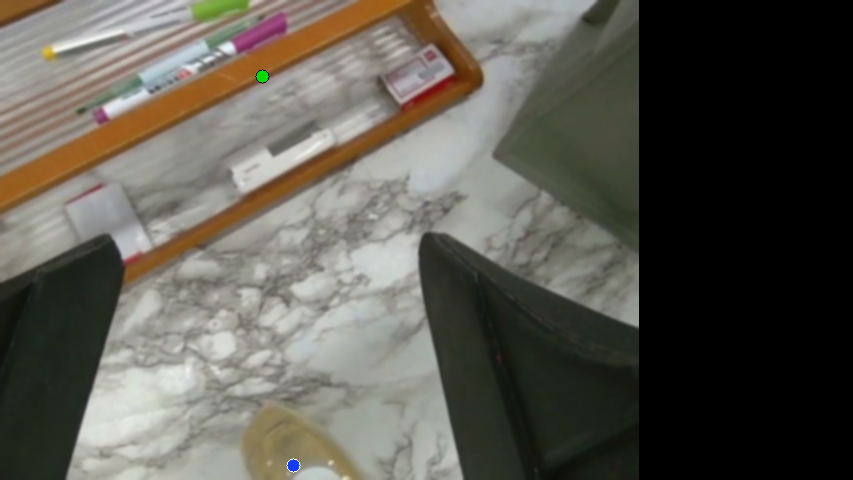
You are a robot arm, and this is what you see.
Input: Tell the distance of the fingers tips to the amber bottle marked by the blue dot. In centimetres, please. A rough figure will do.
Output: 17cm
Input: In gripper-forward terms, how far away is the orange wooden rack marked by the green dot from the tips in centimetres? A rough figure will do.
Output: 20cm
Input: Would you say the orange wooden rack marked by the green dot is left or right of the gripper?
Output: Left
